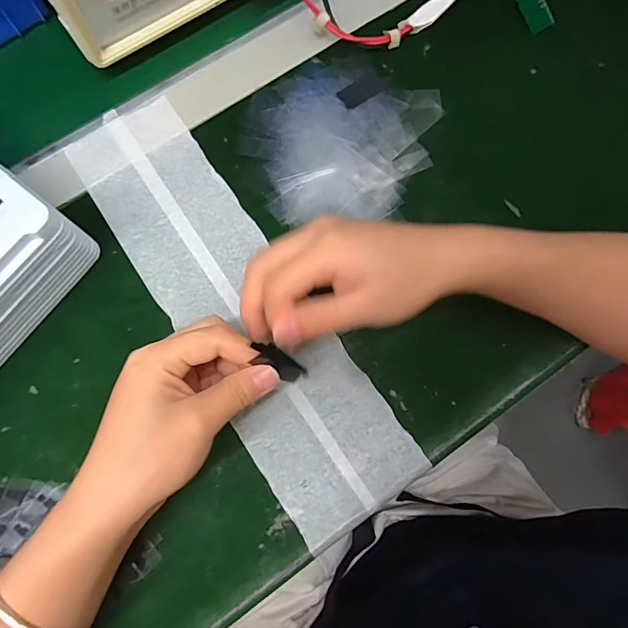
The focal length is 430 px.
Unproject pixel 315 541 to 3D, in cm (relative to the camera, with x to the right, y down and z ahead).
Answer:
(0.1, 14.0, 27.0)

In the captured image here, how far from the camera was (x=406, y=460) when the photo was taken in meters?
0.28

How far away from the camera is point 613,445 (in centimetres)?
92.5

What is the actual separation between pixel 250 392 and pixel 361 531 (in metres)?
0.28

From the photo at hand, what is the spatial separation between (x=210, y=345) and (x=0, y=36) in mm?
324

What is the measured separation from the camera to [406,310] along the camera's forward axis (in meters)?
0.23

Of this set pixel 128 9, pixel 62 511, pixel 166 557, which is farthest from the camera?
pixel 128 9

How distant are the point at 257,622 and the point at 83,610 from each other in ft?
0.83

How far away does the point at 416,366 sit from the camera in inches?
11.69

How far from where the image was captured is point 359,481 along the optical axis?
0.28m

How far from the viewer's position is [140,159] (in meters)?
0.32

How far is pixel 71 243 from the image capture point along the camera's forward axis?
0.27 m

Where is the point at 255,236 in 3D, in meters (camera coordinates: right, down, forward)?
(-0.043, -0.056, 0.311)

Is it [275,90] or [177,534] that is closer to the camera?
[177,534]

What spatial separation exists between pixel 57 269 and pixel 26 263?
23 mm

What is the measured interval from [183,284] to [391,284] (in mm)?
153

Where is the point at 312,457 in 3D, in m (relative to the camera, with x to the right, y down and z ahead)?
(-0.001, 0.092, 0.281)

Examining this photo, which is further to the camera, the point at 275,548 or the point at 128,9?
the point at 128,9

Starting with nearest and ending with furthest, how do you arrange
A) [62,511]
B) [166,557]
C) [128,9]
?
[62,511] < [166,557] < [128,9]

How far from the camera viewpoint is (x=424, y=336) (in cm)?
30.1

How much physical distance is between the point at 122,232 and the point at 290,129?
5.79 inches

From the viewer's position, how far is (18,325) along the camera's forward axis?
10.76 inches

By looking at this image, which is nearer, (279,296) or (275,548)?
(279,296)
